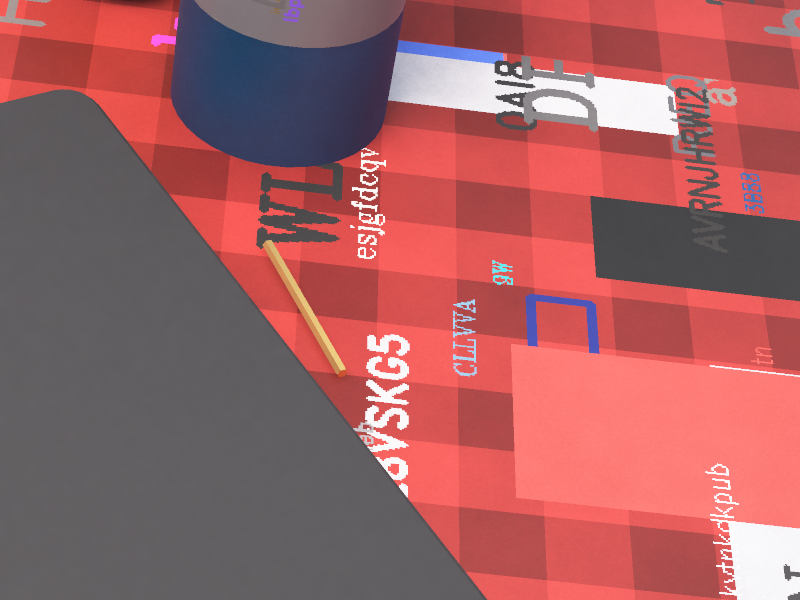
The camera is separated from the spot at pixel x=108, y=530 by 56.9 centimetres.
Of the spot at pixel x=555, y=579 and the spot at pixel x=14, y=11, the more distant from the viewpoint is the spot at pixel x=14, y=11.
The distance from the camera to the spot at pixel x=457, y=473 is 61.5 centimetres.
